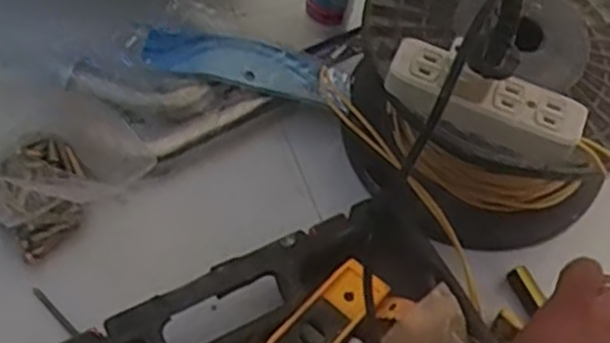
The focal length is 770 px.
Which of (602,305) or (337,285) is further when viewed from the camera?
(337,285)

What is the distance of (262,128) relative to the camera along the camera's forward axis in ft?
2.44

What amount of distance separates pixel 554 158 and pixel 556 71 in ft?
0.29

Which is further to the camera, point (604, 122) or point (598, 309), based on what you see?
point (604, 122)

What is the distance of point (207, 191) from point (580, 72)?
1.119 feet

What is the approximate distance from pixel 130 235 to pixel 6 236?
104mm

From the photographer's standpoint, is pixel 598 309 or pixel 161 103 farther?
pixel 161 103

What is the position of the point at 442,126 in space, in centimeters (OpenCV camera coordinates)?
(9.7, -3.2, 54.5)

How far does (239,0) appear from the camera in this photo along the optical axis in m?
0.80

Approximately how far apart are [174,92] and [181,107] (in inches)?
0.61

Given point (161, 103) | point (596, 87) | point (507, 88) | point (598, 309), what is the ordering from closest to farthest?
1. point (598, 309)
2. point (507, 88)
3. point (596, 87)
4. point (161, 103)

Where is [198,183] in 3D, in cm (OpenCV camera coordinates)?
(-9.7, 1.1, 71.0)

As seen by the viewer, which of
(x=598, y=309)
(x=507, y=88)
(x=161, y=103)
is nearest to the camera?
(x=598, y=309)

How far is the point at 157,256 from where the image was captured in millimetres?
715

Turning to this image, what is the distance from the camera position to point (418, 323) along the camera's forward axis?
0.56 metres

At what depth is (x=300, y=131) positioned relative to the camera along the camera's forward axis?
78.2 cm

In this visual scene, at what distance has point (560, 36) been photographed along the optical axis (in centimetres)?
62.6

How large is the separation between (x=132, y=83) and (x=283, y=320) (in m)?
0.27

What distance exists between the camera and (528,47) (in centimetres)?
60.9

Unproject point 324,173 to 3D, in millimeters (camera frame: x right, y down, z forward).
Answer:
(20, 2, 831)

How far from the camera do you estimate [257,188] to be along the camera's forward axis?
0.77 m

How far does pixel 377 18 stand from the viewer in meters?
0.62

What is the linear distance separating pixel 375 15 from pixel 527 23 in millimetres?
120
